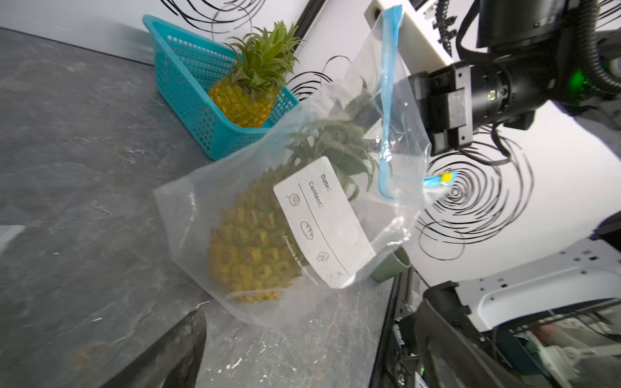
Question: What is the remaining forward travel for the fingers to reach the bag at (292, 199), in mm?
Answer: 98 mm

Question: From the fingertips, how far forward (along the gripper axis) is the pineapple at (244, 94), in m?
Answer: 0.332 m

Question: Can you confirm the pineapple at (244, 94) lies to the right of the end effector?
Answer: No

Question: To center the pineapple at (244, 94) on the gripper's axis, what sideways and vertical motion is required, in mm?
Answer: Left: 106 mm / up: 66 mm

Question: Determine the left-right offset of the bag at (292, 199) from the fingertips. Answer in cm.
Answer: Left: 1.4 cm

